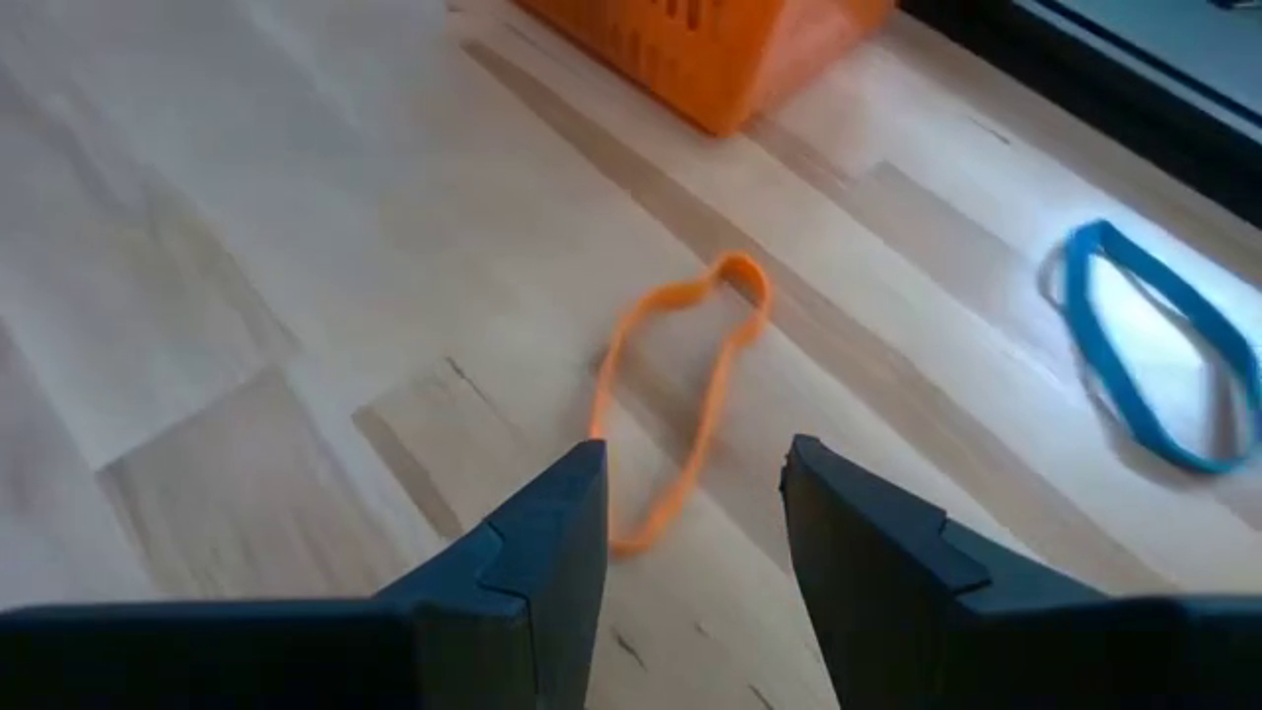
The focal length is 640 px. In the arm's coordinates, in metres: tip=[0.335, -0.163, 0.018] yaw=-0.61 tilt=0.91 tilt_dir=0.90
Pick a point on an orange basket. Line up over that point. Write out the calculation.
Orange basket: at (720, 56)
Going straight down, the gripper lands at: (684, 513)
Error right in the image ≈ 0.008 m
Error up in the image ≈ 0.108 m
Image right, in the arm's axes = (cos(yaw), sin(yaw)) = (cos(-0.61), sin(-0.61)) = (0.820, -0.573)
Image up, in the arm's axes = (-sin(yaw), cos(yaw)) = (0.573, 0.820)
Move = error right × image right + error up × image up = 0.008 × (0.820, -0.573) + 0.108 × (0.573, 0.820) = (0.068, 0.084) m
New position = tip + move = (0.335, -0.163) + (0.068, 0.084) = (0.403, -0.079) m
Distance to move = √(0.068² + 0.084²) = 0.108 m
Already lined up (within 0.02 m)? 0.108 ≥ 0.02, so no
